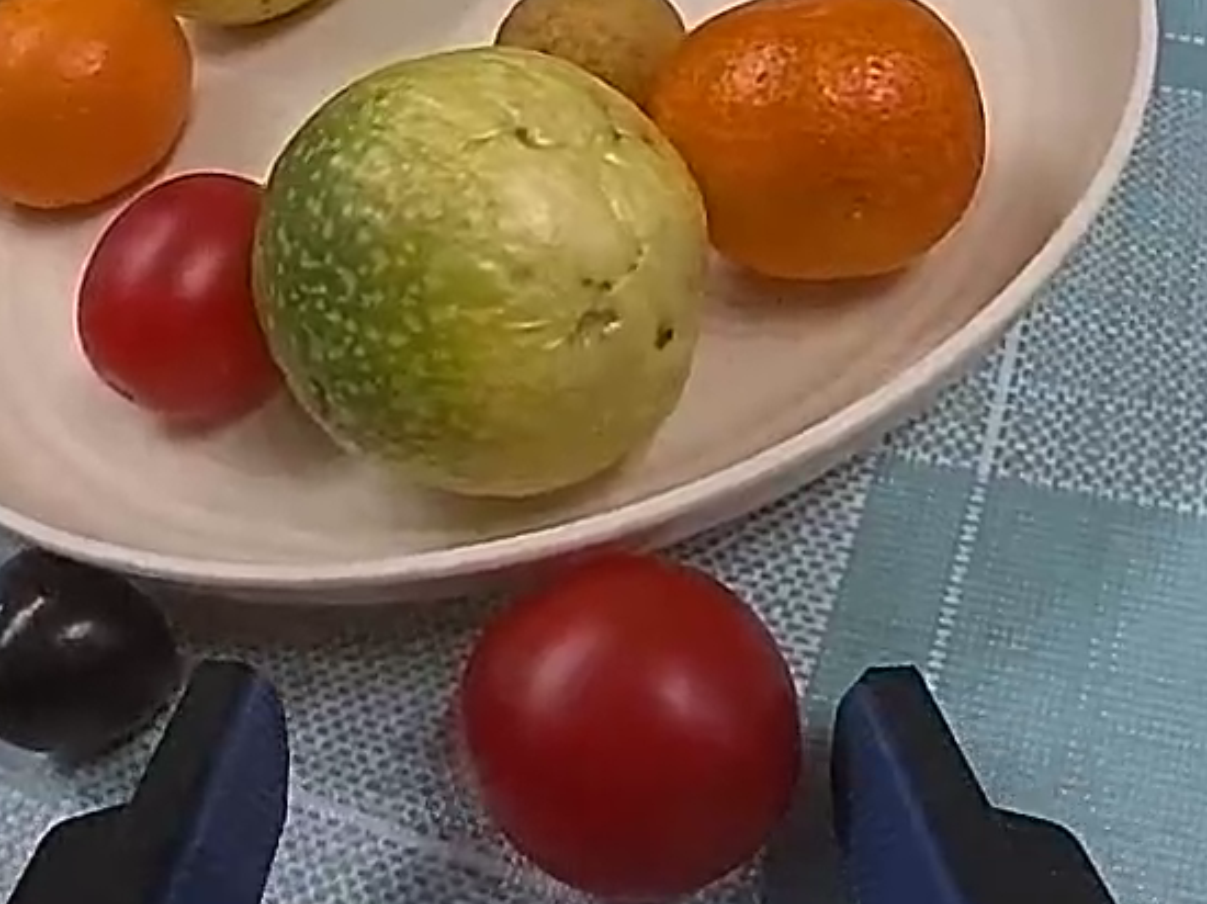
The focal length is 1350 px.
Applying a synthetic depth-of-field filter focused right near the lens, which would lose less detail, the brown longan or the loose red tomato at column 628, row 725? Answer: the loose red tomato
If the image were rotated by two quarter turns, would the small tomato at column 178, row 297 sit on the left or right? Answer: right
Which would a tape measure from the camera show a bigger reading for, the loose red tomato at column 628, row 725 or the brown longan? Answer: the brown longan
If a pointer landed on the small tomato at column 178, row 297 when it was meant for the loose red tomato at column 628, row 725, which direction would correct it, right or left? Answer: right
